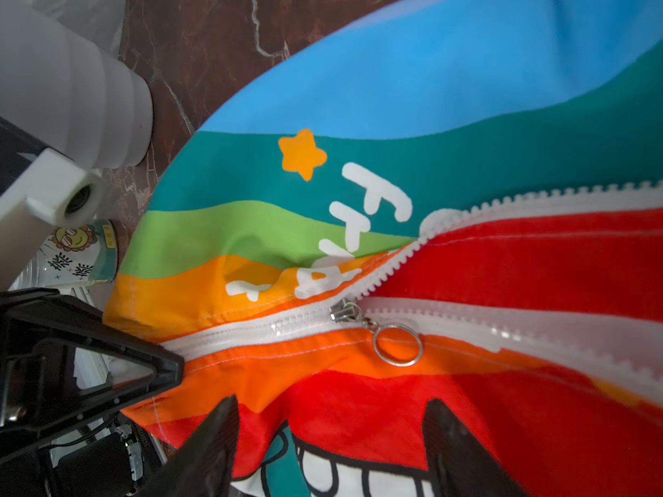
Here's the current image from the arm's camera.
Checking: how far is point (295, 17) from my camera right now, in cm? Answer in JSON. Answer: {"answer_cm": 17.6}
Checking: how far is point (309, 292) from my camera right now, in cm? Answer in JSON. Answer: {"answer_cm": 14.5}
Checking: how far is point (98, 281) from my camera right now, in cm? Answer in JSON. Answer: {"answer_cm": 35.5}
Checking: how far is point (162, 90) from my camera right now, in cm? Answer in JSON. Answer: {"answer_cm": 27.7}
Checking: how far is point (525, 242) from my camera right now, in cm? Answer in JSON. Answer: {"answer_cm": 10.5}
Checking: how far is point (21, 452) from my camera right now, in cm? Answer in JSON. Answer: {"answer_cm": 12.3}
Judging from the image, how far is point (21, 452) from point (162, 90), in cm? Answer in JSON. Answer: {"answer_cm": 28.1}
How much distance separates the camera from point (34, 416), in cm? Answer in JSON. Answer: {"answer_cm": 13.4}
